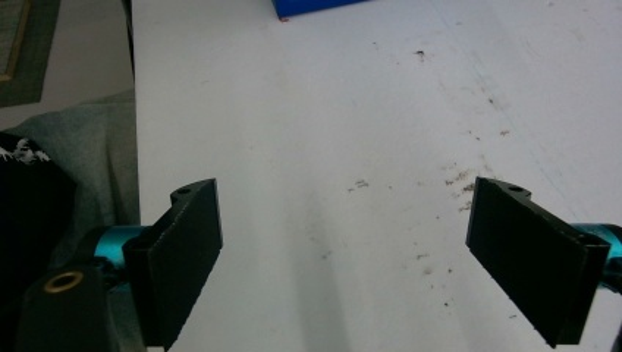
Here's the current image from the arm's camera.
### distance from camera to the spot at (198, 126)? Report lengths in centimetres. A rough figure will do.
27

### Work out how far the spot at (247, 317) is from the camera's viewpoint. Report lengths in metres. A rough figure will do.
0.20

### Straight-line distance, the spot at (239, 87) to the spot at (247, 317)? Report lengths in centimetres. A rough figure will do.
19

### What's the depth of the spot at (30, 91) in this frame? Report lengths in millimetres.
1182

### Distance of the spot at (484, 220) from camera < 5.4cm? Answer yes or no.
no

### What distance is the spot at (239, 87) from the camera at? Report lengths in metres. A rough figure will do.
0.28

